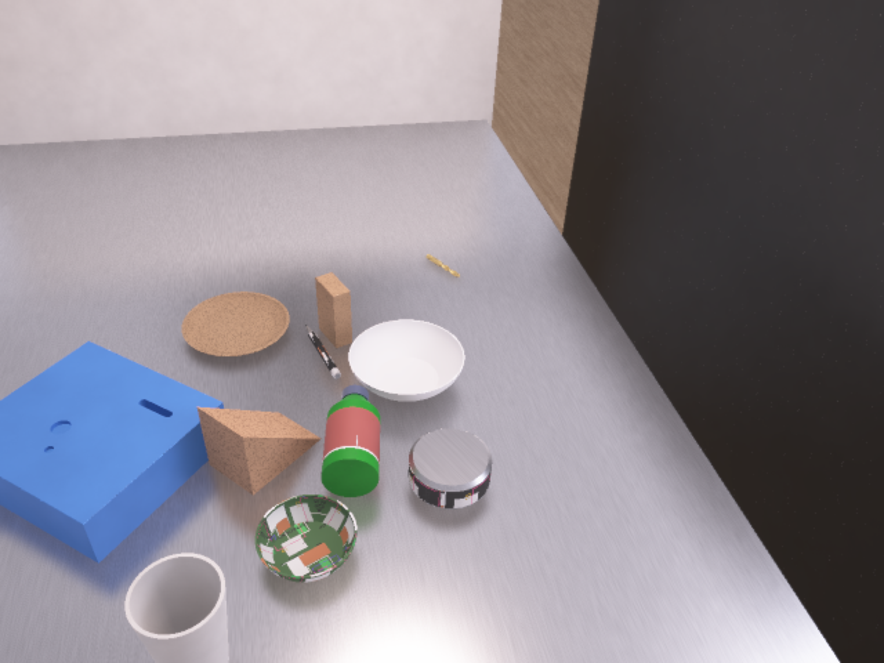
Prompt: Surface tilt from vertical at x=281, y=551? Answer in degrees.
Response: Approximately 89 deg

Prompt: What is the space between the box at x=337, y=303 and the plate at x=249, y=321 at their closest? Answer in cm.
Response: Approximately 3.7 cm

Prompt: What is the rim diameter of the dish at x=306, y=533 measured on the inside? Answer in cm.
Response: Approximately 8.9 cm

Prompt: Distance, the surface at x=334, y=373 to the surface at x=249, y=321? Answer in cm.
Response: Approximately 16.0 cm

